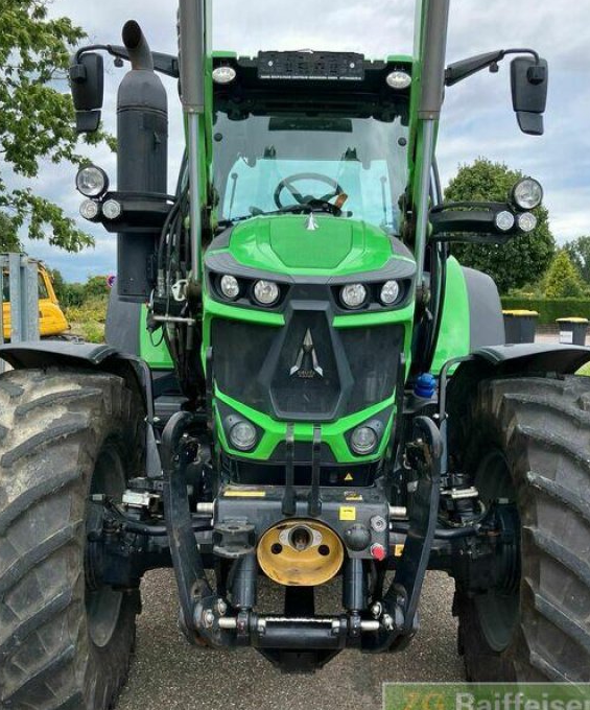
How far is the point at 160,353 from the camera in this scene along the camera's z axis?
408 cm

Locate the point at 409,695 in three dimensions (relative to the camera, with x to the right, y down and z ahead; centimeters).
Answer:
(52, 153, 326)

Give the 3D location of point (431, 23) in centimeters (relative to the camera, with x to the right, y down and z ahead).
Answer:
(52, -126, 276)

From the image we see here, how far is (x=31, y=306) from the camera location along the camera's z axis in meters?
6.90

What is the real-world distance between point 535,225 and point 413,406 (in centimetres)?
101

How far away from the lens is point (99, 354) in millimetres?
3026

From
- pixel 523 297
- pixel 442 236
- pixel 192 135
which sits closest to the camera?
pixel 192 135

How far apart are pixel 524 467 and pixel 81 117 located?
2.49 metres

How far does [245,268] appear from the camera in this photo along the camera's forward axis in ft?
8.86

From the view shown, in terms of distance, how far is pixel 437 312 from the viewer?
3.68 metres

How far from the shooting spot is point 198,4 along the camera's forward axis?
104 inches

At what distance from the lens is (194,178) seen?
9.67ft

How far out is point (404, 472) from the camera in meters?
3.19

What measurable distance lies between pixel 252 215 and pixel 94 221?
0.79 m

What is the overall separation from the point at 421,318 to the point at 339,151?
38.6 inches

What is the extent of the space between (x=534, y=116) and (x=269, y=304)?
1662 millimetres

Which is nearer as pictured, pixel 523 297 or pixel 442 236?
pixel 442 236

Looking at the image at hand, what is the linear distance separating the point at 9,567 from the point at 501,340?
340 centimetres

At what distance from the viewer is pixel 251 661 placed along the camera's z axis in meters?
3.50

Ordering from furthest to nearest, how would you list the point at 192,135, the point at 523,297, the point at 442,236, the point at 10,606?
the point at 523,297 > the point at 442,236 > the point at 192,135 > the point at 10,606

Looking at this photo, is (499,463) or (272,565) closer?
(272,565)

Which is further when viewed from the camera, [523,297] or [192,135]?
[523,297]

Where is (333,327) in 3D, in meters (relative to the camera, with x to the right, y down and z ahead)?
(0.14, -0.10, 2.64)
